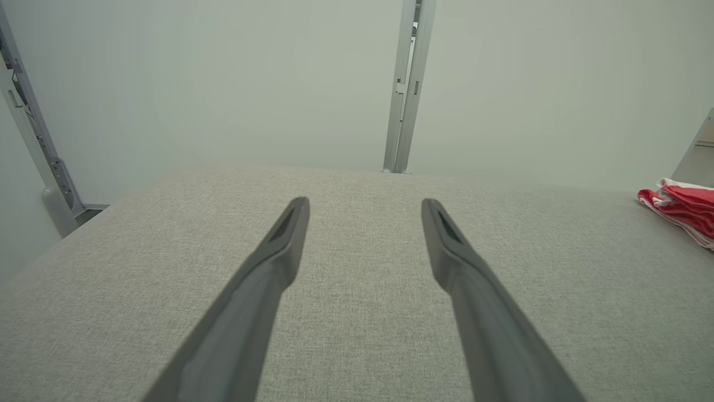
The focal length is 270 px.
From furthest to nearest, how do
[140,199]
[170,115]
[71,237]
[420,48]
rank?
[170,115]
[420,48]
[140,199]
[71,237]

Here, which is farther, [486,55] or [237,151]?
[237,151]

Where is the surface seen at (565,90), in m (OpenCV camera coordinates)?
(0.593, -0.288, 0.758)

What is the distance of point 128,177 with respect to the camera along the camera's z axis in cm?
84.7

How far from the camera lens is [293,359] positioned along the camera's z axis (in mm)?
204

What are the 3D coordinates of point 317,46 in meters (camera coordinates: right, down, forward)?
(-0.104, -0.373, 0.694)

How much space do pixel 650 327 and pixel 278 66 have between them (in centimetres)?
82.1

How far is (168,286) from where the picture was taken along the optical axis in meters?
0.250

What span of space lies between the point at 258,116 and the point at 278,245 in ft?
2.537

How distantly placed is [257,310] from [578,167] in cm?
110.4

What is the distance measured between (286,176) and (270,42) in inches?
16.80

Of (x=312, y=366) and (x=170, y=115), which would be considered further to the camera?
(x=170, y=115)

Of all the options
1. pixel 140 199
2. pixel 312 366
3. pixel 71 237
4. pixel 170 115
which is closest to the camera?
pixel 312 366

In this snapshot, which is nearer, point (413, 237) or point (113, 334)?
point (113, 334)

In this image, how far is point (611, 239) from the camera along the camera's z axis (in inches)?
14.16

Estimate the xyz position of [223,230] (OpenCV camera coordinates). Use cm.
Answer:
(-16.1, 4.7, 32.4)

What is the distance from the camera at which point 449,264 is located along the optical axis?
8.1 cm

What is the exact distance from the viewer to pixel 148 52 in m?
0.684

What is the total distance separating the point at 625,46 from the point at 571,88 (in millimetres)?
168

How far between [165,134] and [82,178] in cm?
35.4

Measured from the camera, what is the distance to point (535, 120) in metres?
0.797

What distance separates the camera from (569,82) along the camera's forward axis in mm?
747

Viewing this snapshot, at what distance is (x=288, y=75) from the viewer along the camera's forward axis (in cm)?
72.5
